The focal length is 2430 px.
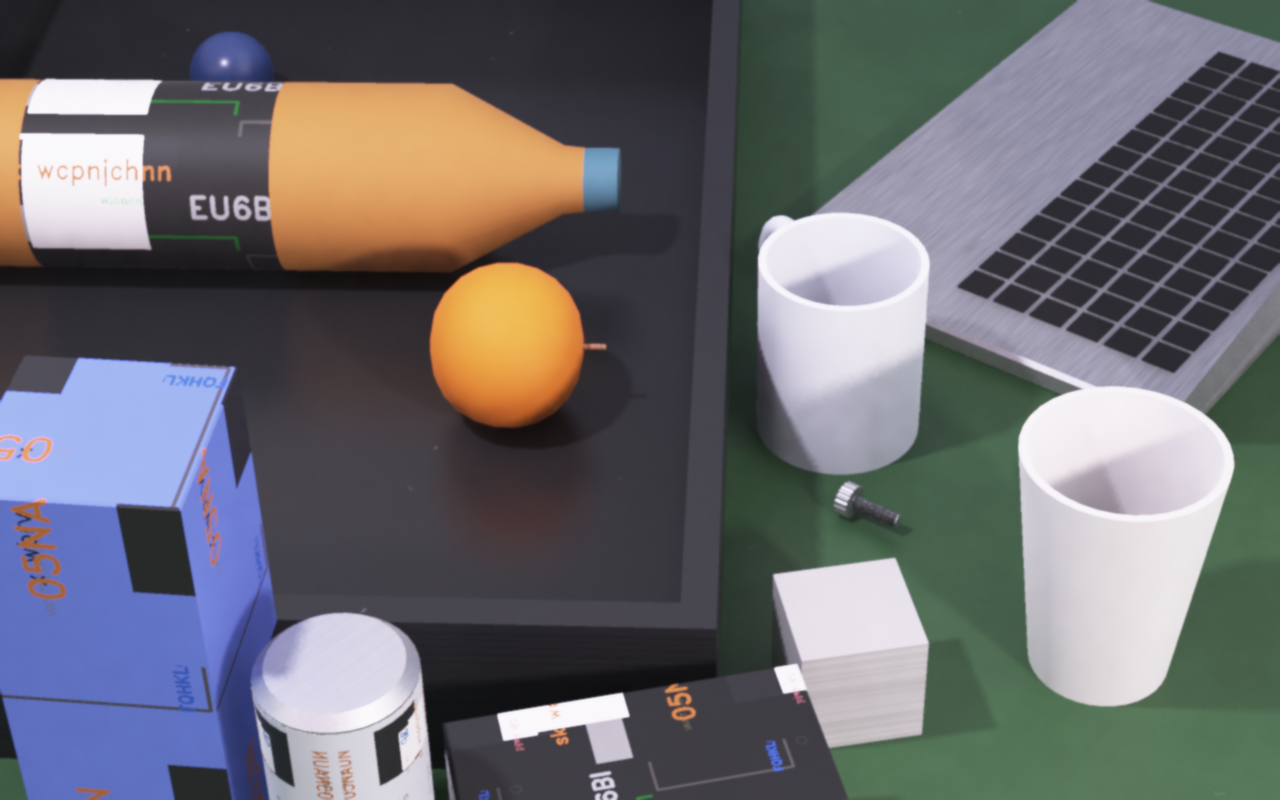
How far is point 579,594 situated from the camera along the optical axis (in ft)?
3.207

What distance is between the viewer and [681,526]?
3.310 ft

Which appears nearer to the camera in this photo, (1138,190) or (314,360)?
(314,360)

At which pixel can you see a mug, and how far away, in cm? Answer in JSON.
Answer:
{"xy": [839, 356], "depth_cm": 99.9}

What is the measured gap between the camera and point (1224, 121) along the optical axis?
1.231 metres

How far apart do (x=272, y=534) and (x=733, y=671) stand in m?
0.206

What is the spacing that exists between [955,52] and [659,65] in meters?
0.161

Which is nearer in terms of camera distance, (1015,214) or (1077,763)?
(1077,763)

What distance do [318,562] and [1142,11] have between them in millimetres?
590

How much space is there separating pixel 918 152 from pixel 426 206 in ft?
0.869

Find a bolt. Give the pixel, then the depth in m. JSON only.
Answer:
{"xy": [855, 503], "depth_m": 1.010}

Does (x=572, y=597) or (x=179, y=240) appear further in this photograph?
(x=179, y=240)

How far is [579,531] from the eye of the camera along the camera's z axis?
3.306 feet

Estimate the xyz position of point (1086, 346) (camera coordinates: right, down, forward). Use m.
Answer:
(0.199, -0.024, 1.086)

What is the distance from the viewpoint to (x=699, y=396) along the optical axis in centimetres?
96.1

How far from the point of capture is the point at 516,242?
46.25 inches

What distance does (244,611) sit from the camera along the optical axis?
2.626ft

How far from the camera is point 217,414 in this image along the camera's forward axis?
2.482 feet

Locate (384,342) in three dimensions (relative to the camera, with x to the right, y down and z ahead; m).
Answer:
(-0.117, -0.026, 1.113)
